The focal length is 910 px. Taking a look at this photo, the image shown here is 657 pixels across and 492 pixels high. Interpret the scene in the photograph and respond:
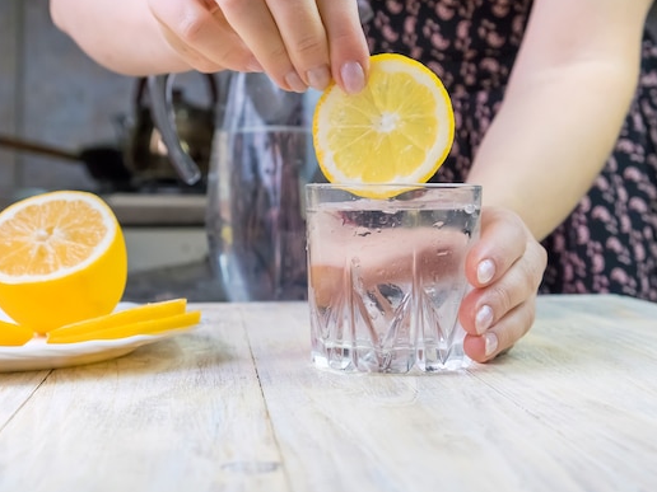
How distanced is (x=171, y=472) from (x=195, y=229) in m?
2.06

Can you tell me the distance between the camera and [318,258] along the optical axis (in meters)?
0.63

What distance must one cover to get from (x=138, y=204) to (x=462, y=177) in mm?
1258

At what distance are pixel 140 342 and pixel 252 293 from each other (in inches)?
17.8

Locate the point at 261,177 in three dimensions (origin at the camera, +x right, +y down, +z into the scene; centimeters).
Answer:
(-8, -8, 103)

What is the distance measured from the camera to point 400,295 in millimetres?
607

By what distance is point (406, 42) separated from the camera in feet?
4.09

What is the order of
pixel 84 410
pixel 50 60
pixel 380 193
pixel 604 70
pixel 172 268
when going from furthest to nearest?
pixel 50 60 → pixel 172 268 → pixel 604 70 → pixel 380 193 → pixel 84 410

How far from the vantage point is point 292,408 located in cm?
49

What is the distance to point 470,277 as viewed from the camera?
63 centimetres

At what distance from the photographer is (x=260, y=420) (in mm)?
463

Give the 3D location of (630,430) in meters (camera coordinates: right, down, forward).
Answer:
(0.15, 0.09, 0.45)

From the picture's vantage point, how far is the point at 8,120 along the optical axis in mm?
3004

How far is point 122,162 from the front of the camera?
2.77 meters

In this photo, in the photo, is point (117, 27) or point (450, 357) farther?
point (117, 27)

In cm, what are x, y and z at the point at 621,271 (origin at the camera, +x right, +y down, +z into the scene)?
(41, 4, 126)

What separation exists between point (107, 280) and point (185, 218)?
1686mm

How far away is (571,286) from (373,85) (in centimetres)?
76

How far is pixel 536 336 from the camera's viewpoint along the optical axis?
0.75 m

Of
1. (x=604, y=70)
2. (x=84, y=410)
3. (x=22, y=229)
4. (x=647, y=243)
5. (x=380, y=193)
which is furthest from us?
(x=647, y=243)

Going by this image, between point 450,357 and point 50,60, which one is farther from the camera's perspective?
point 50,60

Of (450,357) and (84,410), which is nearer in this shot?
(84,410)

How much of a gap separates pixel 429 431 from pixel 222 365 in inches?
8.3
